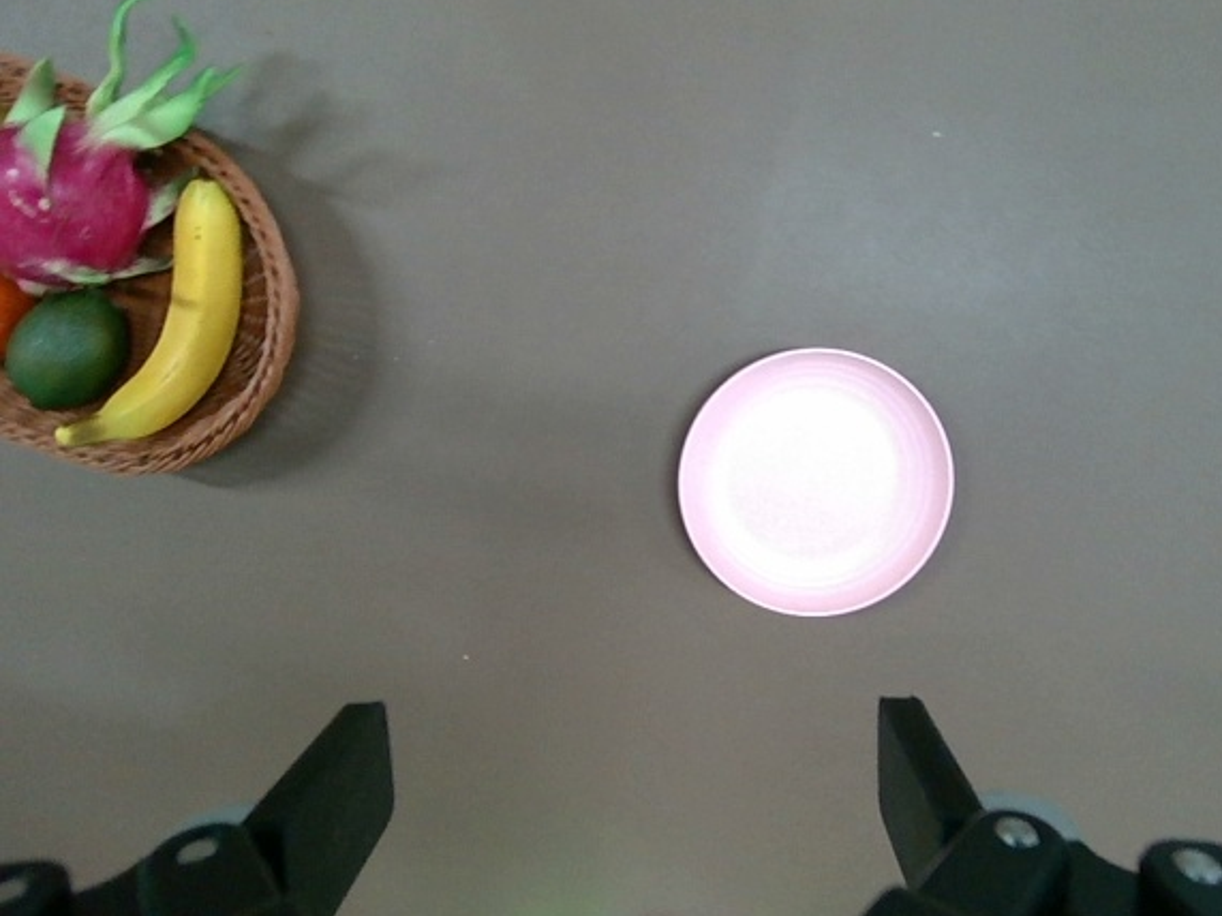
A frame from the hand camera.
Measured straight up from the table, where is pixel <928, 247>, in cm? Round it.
0
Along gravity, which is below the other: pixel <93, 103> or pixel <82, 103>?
pixel <82, 103>
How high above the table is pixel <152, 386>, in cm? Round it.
7
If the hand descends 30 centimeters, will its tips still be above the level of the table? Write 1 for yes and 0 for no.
1.
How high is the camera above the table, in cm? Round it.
61
